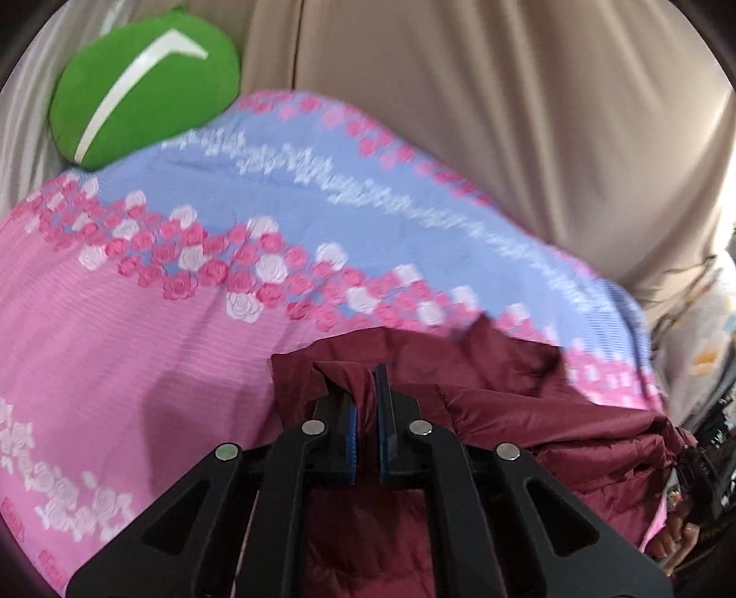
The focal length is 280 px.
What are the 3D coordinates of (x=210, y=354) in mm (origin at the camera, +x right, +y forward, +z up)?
(-127, 200, -43)

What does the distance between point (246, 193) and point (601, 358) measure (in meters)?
0.729

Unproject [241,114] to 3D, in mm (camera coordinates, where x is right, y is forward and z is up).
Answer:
(-198, 337, 292)

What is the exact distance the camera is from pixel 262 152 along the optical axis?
0.344 m

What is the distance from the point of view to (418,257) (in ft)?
1.264

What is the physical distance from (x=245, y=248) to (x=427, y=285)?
232mm

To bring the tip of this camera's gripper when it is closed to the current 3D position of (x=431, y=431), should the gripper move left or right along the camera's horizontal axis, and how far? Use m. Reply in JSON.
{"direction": "right", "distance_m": 0.019}

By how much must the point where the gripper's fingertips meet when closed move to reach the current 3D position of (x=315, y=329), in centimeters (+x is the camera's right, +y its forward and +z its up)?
(-4.9, 13.1, 0.9)

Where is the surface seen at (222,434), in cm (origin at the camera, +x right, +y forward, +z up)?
(-10.4, 16.6, -9.6)

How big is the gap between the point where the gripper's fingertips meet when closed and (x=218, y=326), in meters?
0.156

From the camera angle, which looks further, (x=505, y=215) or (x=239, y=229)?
(x=505, y=215)

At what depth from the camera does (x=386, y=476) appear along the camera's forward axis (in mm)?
64

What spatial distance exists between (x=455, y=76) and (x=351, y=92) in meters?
0.179

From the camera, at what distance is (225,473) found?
0.055 metres

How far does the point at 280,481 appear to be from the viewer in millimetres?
54

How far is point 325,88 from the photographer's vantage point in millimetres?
385

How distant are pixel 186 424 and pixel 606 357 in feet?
2.432

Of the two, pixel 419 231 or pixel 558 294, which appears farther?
pixel 558 294

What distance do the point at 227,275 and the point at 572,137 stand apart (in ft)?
1.900

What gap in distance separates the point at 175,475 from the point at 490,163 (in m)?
0.611

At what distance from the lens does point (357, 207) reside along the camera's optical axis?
15.74 inches

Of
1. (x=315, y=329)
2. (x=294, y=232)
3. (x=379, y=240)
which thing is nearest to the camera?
(x=315, y=329)

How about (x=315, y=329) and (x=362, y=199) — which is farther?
(x=362, y=199)

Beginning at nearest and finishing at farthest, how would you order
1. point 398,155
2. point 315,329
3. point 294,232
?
point 315,329 → point 294,232 → point 398,155

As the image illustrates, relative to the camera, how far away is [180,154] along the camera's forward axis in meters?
0.297

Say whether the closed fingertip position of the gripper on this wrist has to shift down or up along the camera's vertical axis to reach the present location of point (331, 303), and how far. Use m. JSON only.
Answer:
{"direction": "up", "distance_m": 0.033}

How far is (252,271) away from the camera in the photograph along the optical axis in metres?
0.267
